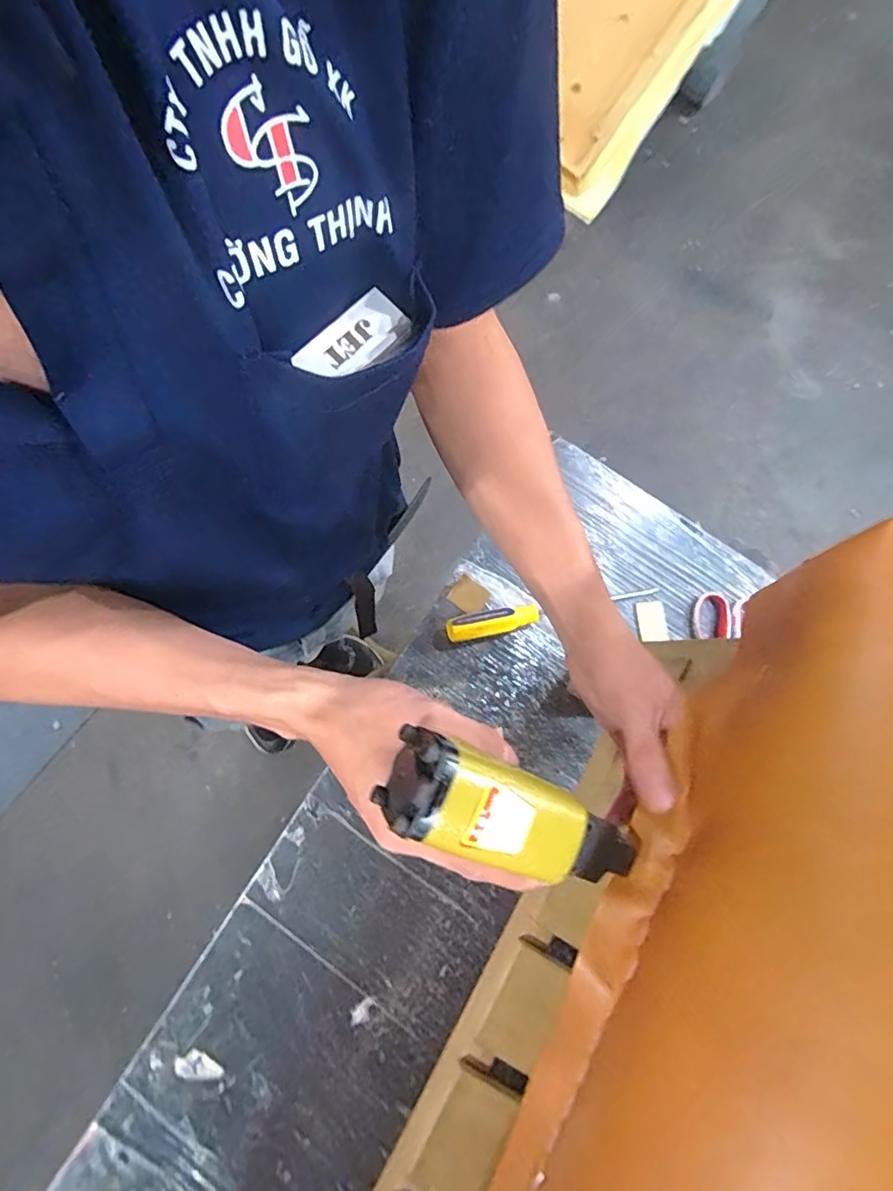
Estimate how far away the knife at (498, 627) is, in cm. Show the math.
Opposite edges: (445, 633), (540, 613)
True size across the line of sight ≈ 12.0 cm
Size in pixels = √((540 − 445)² + (633 − 613)²) = 97 px
Focal length ≈ 530 px
Distance from the camera = focal length × true size / size in pixels = 530 × 12.0 / 97 = 65.6 cm
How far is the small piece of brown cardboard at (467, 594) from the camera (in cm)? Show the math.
Opposite edges: (451, 584), (484, 608)
True size across the line of sight ≈ 5.2 cm
Size in pixels = √((484 − 451)² + (608 − 584)²) = 41 px
Distance from the camera = focal length × true size / size in pixels = 530 × 5.2 / 41 = 67.2 cm
